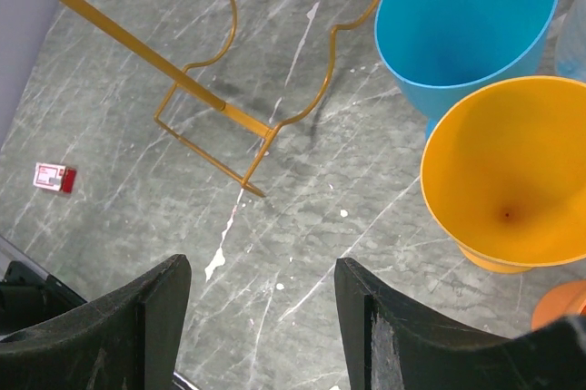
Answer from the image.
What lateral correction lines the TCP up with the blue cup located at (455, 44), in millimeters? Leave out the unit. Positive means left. -121
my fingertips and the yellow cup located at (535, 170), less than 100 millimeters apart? no
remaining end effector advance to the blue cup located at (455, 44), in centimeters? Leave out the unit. 17
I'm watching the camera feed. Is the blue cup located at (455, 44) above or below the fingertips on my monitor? above
